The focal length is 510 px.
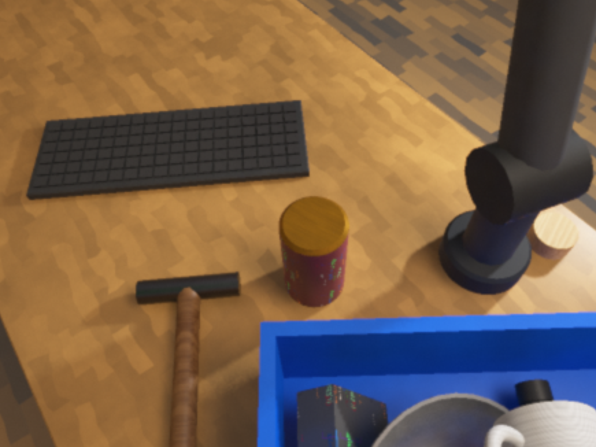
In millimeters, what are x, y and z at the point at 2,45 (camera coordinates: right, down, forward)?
(-483, -290, 821)

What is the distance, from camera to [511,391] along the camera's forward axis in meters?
0.50

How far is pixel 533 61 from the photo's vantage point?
0.36m

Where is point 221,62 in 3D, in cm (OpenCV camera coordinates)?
(-11.9, -24.9, 78.2)

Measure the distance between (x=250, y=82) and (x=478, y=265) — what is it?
42.3cm

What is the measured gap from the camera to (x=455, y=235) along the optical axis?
561 mm

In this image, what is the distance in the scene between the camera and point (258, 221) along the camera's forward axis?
0.62m

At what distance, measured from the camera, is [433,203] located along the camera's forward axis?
62.7 cm

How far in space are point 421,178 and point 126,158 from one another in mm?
382

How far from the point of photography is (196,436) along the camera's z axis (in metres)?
0.48

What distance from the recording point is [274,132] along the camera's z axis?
676 millimetres

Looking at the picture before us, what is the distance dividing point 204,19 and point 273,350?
63.1cm

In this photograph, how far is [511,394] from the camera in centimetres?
50.0

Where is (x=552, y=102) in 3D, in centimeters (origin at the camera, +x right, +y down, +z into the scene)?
(18.8, -9.0, 37.5)

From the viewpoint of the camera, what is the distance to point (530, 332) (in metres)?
0.42
